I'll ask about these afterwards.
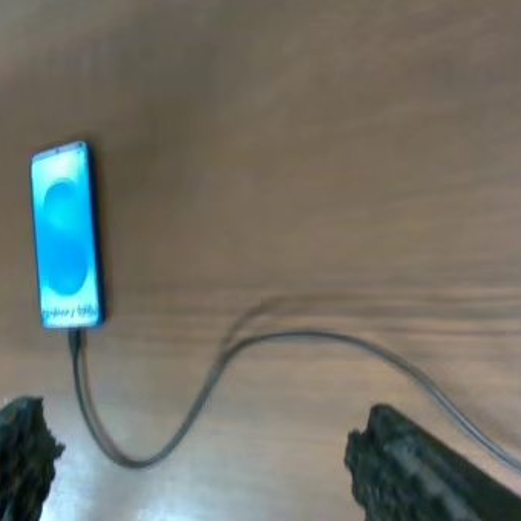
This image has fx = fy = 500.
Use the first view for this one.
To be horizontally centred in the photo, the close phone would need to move right.
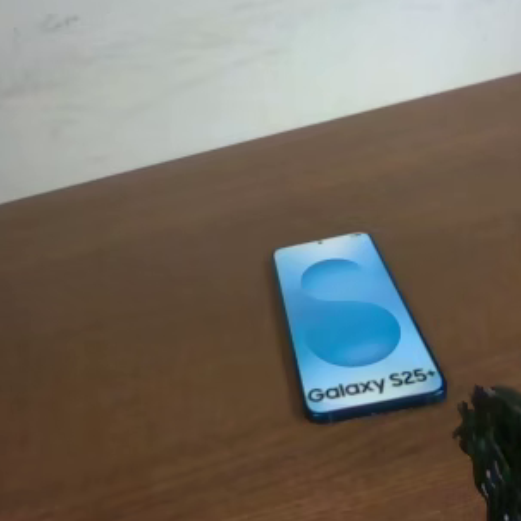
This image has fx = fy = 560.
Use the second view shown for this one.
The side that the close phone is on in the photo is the right.
